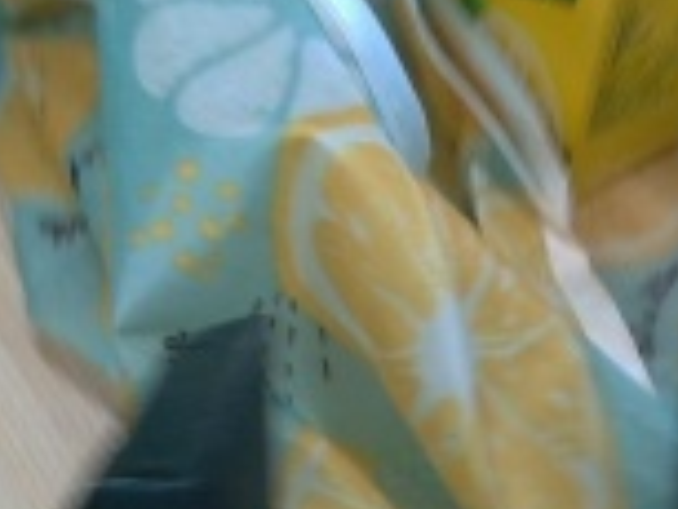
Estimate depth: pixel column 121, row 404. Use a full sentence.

As far as I can tell, pixel column 121, row 404 is 18.8 cm from the camera.

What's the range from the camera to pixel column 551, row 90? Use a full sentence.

The depth of pixel column 551, row 90 is 18.4 cm.

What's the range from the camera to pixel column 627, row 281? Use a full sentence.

The depth at pixel column 627, row 281 is 19.9 cm.

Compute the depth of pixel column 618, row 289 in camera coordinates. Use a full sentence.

From where the picture was taken, pixel column 618, row 289 is about 19.8 cm away.

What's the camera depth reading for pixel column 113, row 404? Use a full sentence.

Along the camera's viewing axis, pixel column 113, row 404 is 19.0 cm out.

